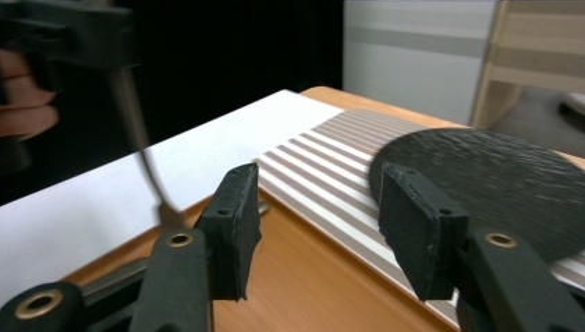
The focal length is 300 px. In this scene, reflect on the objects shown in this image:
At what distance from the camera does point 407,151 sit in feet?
1.206

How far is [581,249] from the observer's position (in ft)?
0.741

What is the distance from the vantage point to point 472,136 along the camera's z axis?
14.47 inches

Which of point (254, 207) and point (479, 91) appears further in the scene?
point (479, 91)

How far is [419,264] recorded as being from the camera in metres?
0.076

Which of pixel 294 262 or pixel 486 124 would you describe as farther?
pixel 486 124

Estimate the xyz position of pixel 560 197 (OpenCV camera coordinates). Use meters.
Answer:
(0.251, 0.029, 0.281)

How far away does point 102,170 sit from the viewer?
1.498 feet

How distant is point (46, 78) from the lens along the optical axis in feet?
0.590

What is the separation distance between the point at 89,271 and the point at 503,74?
148.3cm

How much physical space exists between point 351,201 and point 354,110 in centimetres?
22.9

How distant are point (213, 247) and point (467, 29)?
1.473 metres

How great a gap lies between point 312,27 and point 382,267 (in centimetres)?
134.8

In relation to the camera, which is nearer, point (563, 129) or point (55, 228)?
point (55, 228)

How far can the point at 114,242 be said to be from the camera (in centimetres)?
32.9

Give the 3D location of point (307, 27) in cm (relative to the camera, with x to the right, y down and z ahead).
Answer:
(6.7, -63.5, 138.2)

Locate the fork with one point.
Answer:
(138, 138)

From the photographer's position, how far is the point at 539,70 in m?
1.129
